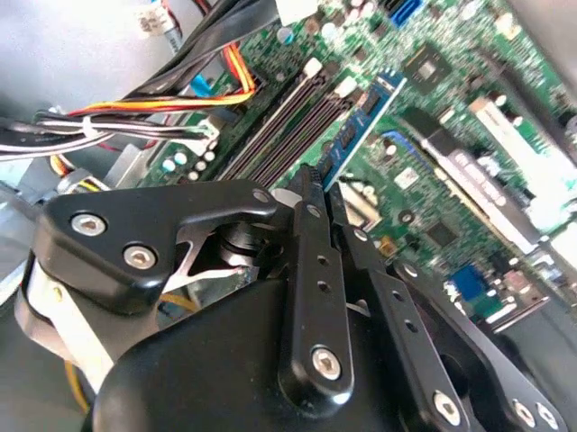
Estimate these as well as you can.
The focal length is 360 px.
Between point (545, 366) and point (191, 214), the one closer to the camera is point (191, 214).
In this photo, of point (559, 214) and point (451, 79), the one closer to the camera is point (451, 79).
In this photo, of point (262, 411) and point (185, 113), the more distant one is point (185, 113).
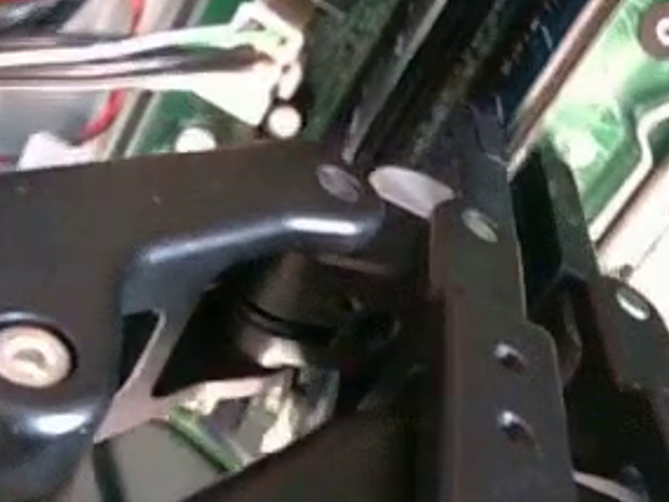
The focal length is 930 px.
Between point (160, 36) and point (88, 221), the one closer to the camera is point (88, 221).
In this photo, of point (534, 411) and point (212, 71), the one closer to the camera is point (534, 411).
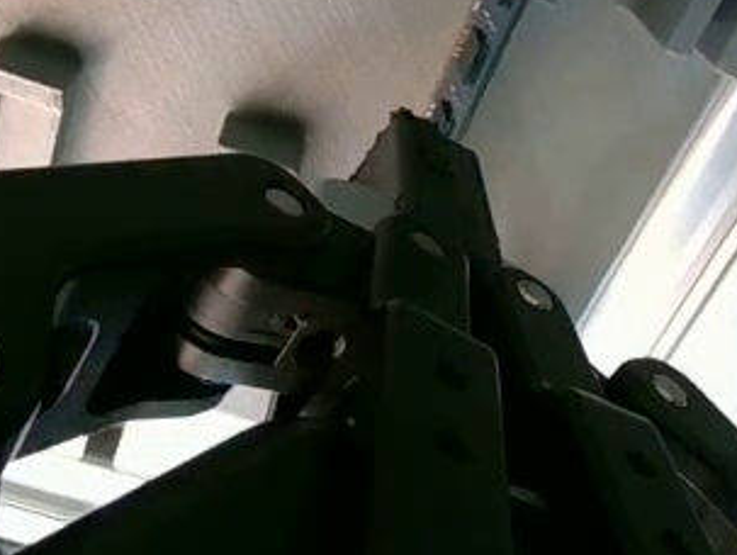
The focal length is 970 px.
Between point (156, 86) and point (195, 300), the one closer to the camera is point (195, 300).
In this photo, of point (25, 120) and point (144, 251), the one closer to the camera is point (144, 251).
